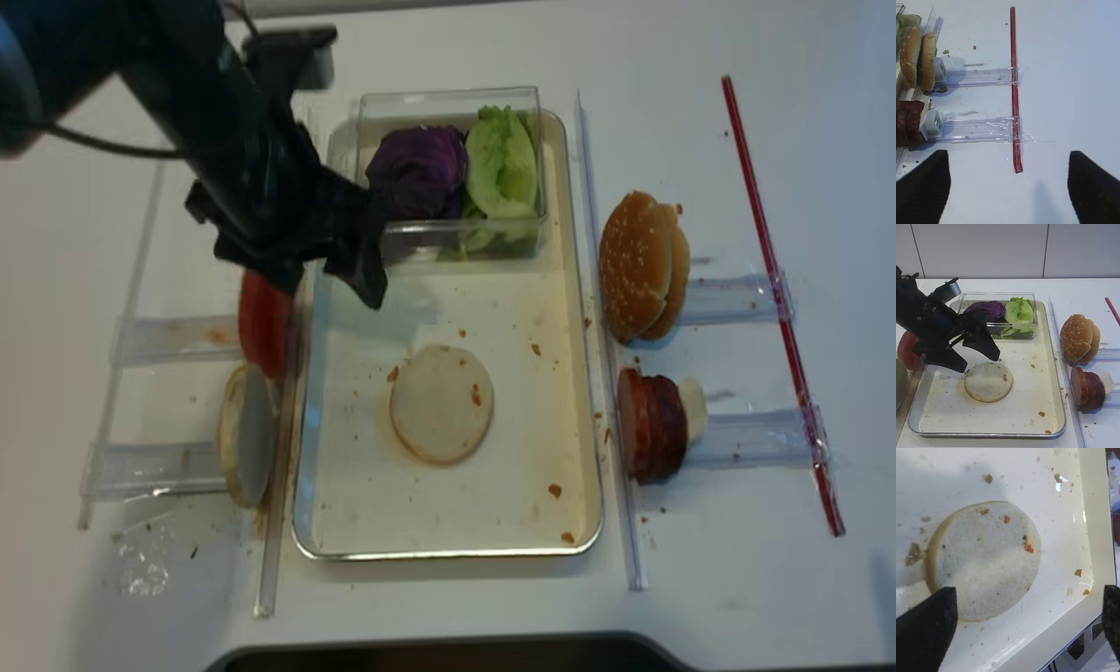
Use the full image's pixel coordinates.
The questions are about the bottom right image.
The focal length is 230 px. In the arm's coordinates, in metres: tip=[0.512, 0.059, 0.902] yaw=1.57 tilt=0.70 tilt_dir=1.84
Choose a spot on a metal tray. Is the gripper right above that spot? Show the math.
Metal tray: at (1065, 541)
Going straight down, the gripper lands at: (972, 572)
Gap right in the image ~ 0.100 m
Gap up in the image ~ 0.013 m
Image right, in the arm's axes = (cos(yaw), sin(yaw)) = (cos(1.57), sin(1.57)) = (0.001, 1.000)
Image up, in the arm's axes = (-sin(yaw), cos(yaw)) = (-1.000, 0.001)
Move = gap right * image right + gap up * image up = 0.100 * (0.001, 1.000) + 0.013 * (-1.000, 0.001) = (-0.013, 0.100) m
Target = tip + move = (0.512, 0.059) + (-0.013, 0.100) = (0.499, 0.159) m
Length of the move = sqrt((-0.013)**2 + 0.100**2) = 0.101 m
Lined up (within 0.02 m)? 0.101 >= 0.02, so no
